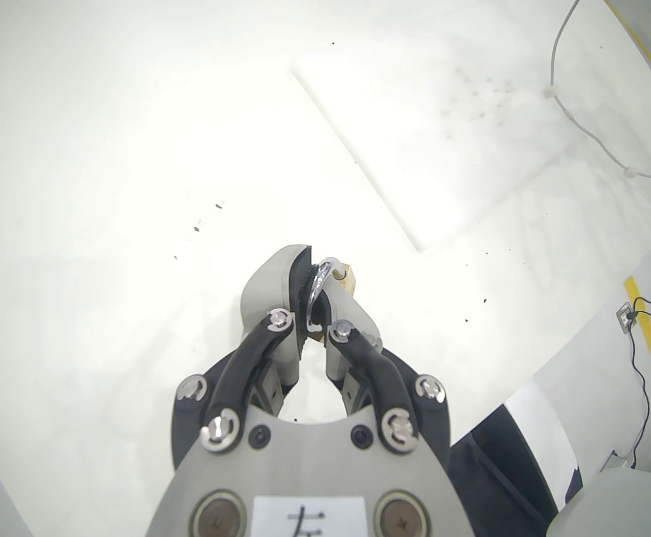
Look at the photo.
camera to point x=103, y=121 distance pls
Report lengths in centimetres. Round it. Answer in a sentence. From the lens, point x=103, y=121 is about 18 cm away.
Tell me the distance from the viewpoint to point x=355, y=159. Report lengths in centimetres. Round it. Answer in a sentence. The image puts point x=355, y=159 at a depth of 21 cm.
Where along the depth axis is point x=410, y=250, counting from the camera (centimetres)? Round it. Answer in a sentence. Point x=410, y=250 has a depth from the camera of 21 cm.
